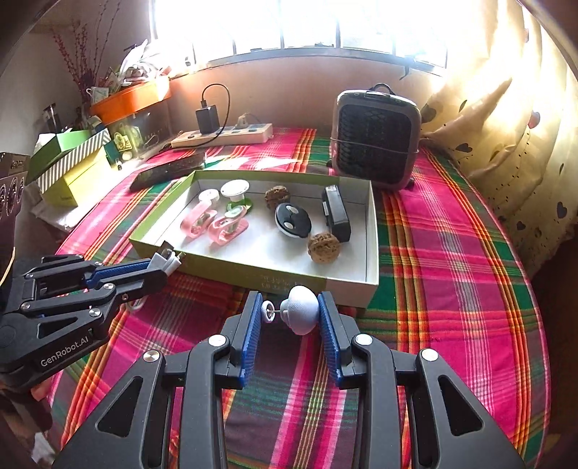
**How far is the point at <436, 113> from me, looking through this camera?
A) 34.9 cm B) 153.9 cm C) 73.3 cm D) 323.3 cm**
A) 34.9 cm

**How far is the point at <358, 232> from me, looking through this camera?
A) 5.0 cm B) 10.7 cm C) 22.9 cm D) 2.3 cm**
C) 22.9 cm

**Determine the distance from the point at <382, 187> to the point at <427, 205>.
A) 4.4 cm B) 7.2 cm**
B) 7.2 cm

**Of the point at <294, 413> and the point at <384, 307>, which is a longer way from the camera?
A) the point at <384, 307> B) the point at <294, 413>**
A) the point at <384, 307>

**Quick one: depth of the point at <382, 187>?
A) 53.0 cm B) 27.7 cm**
B) 27.7 cm

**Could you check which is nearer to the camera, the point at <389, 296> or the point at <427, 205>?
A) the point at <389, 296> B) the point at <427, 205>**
A) the point at <389, 296>

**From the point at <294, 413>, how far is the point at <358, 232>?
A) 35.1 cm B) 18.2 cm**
B) 18.2 cm

